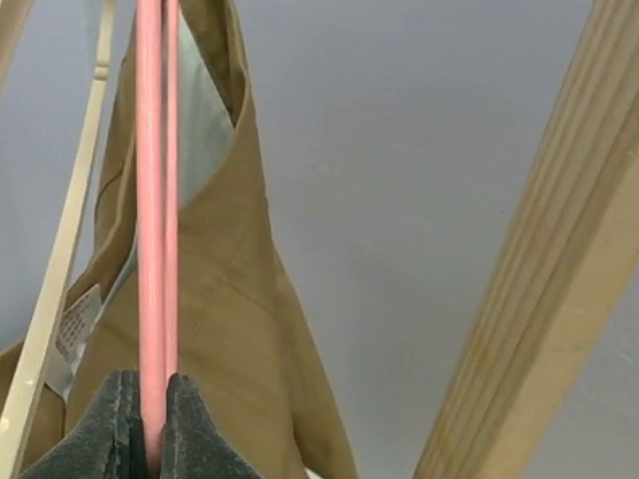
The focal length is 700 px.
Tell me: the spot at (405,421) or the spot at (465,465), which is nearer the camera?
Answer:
spot at (465,465)
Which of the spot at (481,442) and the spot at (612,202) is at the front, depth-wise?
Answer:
spot at (612,202)
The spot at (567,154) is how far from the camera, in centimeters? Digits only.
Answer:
21.1
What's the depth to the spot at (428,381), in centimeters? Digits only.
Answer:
49.3
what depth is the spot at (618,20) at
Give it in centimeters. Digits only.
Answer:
19.1
